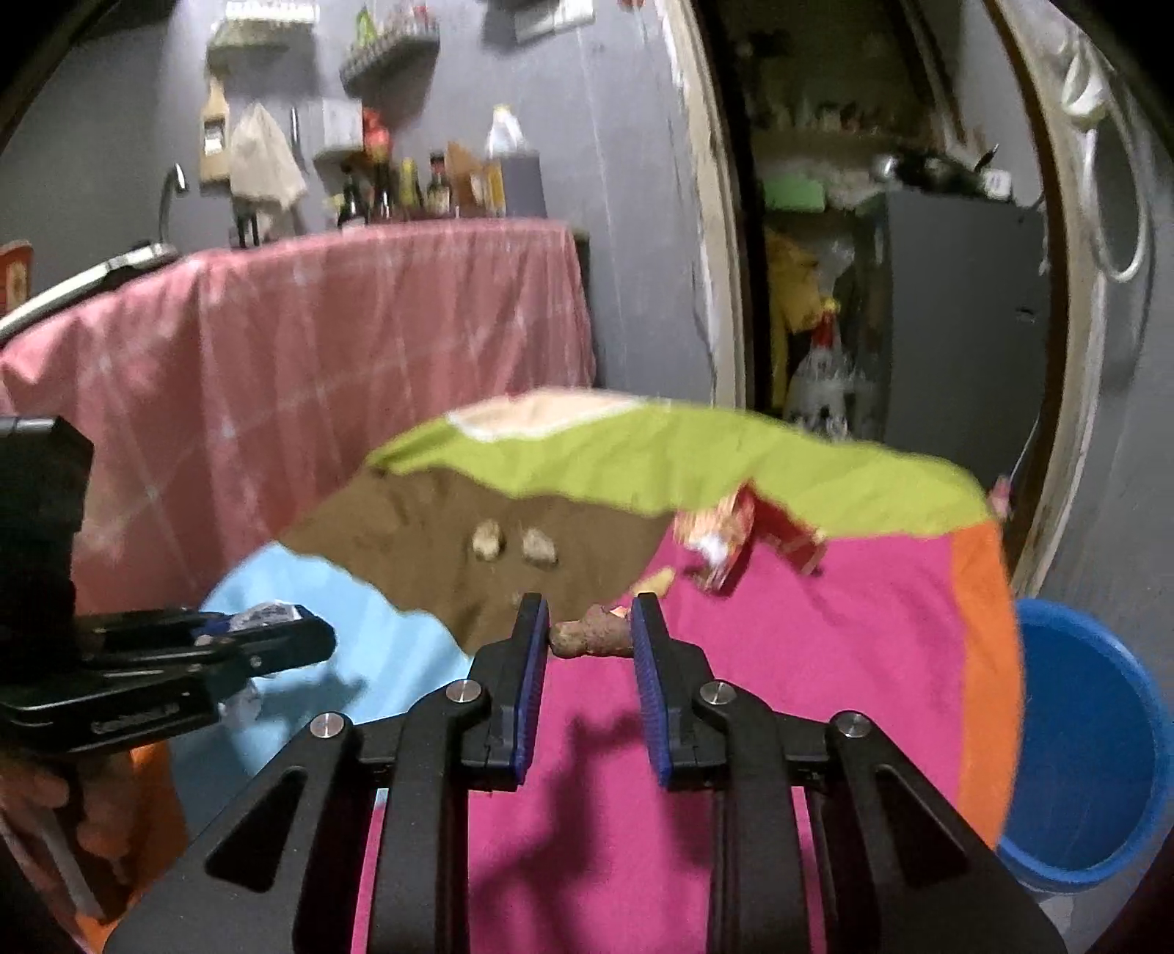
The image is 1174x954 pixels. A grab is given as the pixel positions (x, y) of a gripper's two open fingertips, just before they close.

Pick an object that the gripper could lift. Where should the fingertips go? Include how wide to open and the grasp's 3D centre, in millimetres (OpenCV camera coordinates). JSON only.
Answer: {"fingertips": [[783, 579], [847, 542]], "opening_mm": 48, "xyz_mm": [113, 34, 195]}

